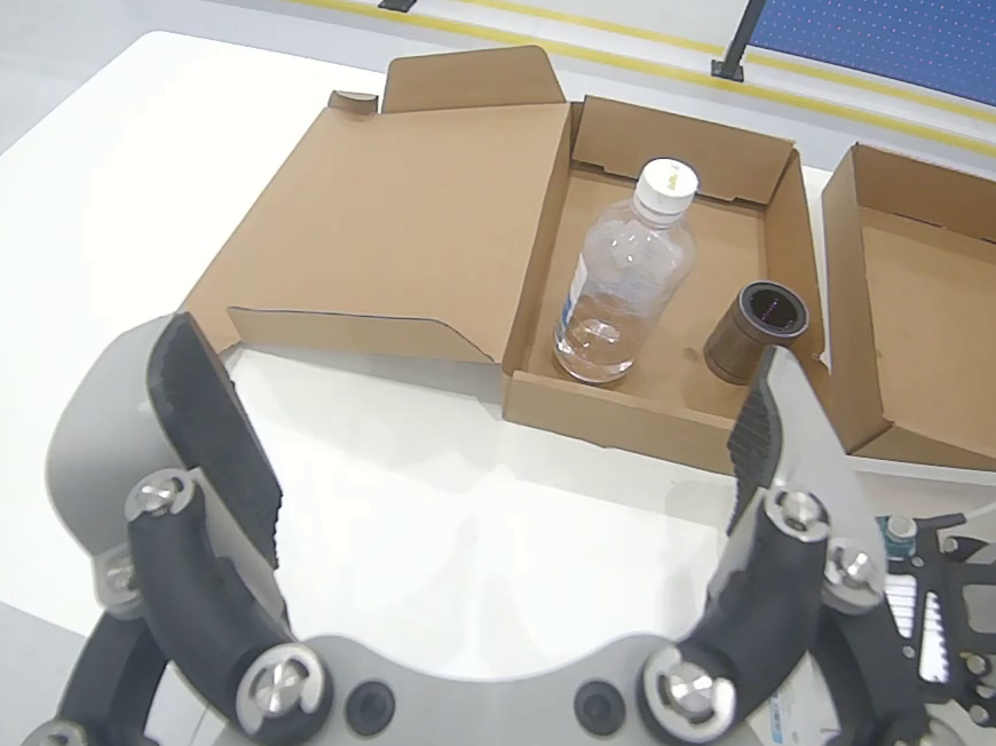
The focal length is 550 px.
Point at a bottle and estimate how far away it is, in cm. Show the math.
Pixel: (635, 261)
Opposite edges: (584, 243), (671, 296)
Size in the image = √((671 − 584)² + (296 − 243)²) = 102 px
True size ≈ 6.1 cm
Distance from the camera = focal length × true size / size in the image = 550 × 6.1 / 102 = 32.9 cm
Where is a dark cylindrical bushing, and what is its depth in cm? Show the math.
Pixel: (767, 311)
Opposite edges: (712, 371), (792, 291)
Size in the image = √((792 − 712)² + (371 − 291)²) = 113 px
True size ≈ 8.3 cm
Distance from the camera = focal length × true size / size in the image = 550 × 8.3 / 113 = 40.4 cm
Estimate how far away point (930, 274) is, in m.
0.51
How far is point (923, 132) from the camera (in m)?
2.03
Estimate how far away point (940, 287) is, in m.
0.50
